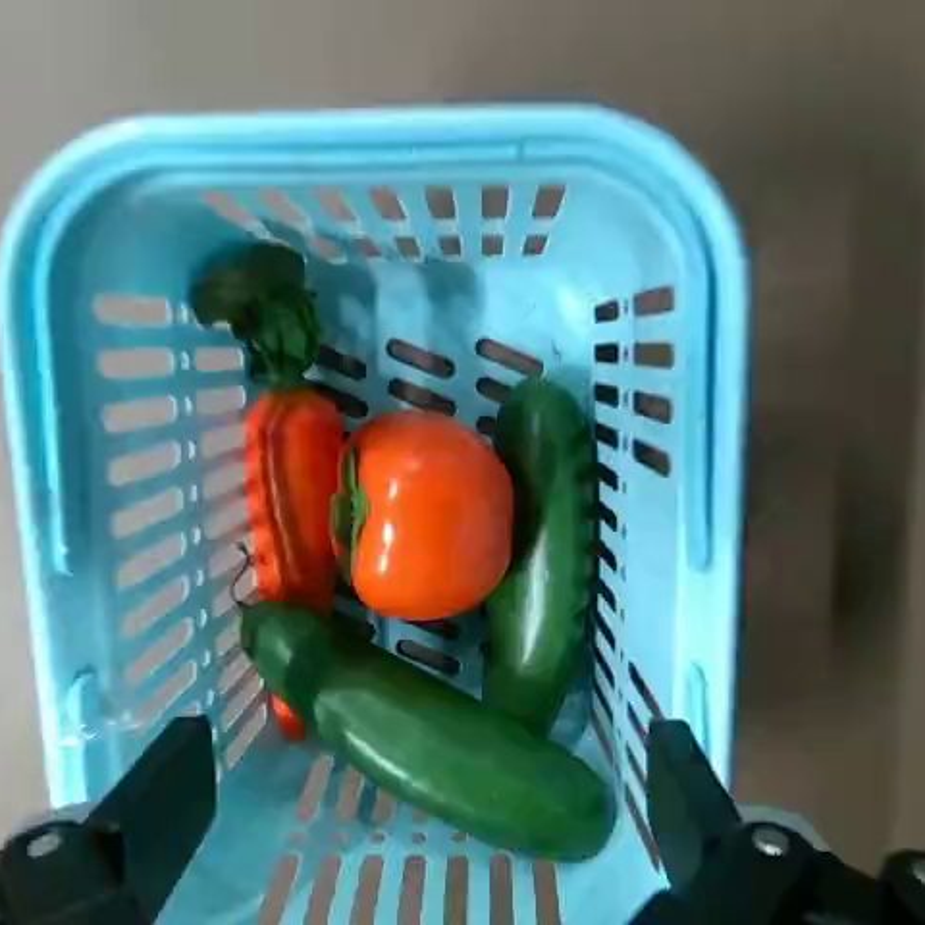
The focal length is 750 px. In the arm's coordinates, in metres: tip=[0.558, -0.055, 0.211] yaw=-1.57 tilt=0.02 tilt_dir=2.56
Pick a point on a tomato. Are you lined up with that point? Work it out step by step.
Tomato: pixel (424, 517)
Spot straight below the gripper: (458, 568)
Error right in the image: about -0.012 m
Error up in the image: about 0.020 m
Image right, in the arm's axes = (cos(yaw), sin(yaw)) = (cos(-1.57), sin(-1.57)) = (0.001, -1.000)
Image up, in the arm's axes = (-sin(yaw), cos(yaw)) = (1.000, 0.001)
Move = error right * image right + error up * image up = -0.012 * (0.001, -1.000) + 0.020 * (1.000, 0.001) = (0.020, 0.012) m
Goal = tip + move = (0.558, -0.055) + (0.020, 0.012) = (0.578, -0.043) m
Length of the move = sqrt(0.020^2 + 0.012^2) = 0.023 m
Lined up (within 0.02 m)? 0.023 >= 0.02, so no
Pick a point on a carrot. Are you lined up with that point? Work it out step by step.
Carrot: pixel (291, 502)
Spot straight below the gripper: (458, 568)
Error right in the image: about -0.072 m
Error up in the image: about 0.018 m
Image right, in the arm's axes = (cos(yaw), sin(yaw)) = (cos(-1.57), sin(-1.57)) = (0.001, -1.000)
Image up, in the arm's axes = (-sin(yaw), cos(yaw)) = (1.000, 0.001)
Move = error right * image right + error up * image up = -0.072 * (0.001, -1.000) + 0.018 * (1.000, 0.001) = (0.018, 0.072) m
Goal = tip + move = (0.558, -0.055) + (0.018, 0.072) = (0.576, 0.017) m
Length of the move = sqrt(0.018^2 + 0.072^2) = 0.074 m
Lined up (within 0.02 m)? 0.074 >= 0.02, so no
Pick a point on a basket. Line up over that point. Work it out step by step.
Basket: pixel (706, 388)
Spot straight below the gripper: (458, 568)
Error right in the image: about 0.068 m
Error up in the image: about 0.069 m
Image right, in the arm's axes = (cos(yaw), sin(yaw)) = (cos(-1.57), sin(-1.57)) = (0.001, -1.000)
Image up, in the arm's axes = (-sin(yaw), cos(yaw)) = (1.000, 0.001)
Move = error right * image right + error up * image up = 0.068 * (0.001, -1.000) + 0.069 * (1.000, 0.001) = (0.069, -0.068) m
Goal = tip + move = (0.558, -0.055) + (0.069, -0.068) = (0.627, -0.123) m
Length of the move = sqrt(0.069^2 + (-0.068)^2) = 0.097 m
Lined up already (within 0.02 m)? 0.097 >= 0.02, so no
